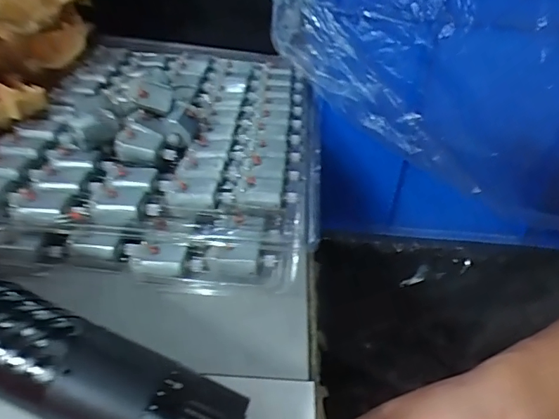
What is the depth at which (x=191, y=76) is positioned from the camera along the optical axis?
38.1 cm

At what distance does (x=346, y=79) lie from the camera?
1.063ft

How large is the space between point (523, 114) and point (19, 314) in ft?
1.135

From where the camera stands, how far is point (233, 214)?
25.8cm

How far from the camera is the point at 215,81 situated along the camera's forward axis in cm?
38.1

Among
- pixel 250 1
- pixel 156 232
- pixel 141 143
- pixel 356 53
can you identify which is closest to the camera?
pixel 156 232

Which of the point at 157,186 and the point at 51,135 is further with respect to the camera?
the point at 51,135

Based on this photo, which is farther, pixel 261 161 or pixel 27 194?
pixel 261 161

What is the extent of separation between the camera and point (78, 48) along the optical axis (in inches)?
15.44

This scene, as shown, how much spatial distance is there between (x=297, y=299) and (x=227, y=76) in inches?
8.55

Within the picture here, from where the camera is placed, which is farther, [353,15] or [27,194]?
[353,15]

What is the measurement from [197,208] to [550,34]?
25.3 centimetres

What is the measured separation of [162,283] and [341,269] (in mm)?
232

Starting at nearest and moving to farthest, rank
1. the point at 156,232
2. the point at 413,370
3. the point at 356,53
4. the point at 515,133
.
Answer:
1. the point at 156,232
2. the point at 356,53
3. the point at 515,133
4. the point at 413,370

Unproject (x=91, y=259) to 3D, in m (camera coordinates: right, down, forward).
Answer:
(-0.094, 0.025, 0.239)

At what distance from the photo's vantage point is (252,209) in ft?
0.852

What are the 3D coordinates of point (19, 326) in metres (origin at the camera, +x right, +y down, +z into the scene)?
(-0.086, 0.038, 0.158)

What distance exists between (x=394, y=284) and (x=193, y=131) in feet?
0.826

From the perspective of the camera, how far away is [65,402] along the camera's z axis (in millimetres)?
157

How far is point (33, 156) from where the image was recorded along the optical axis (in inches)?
10.95

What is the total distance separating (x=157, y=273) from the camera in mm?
234

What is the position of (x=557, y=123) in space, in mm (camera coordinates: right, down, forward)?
(213, -66, 359)

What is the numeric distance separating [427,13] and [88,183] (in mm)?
223
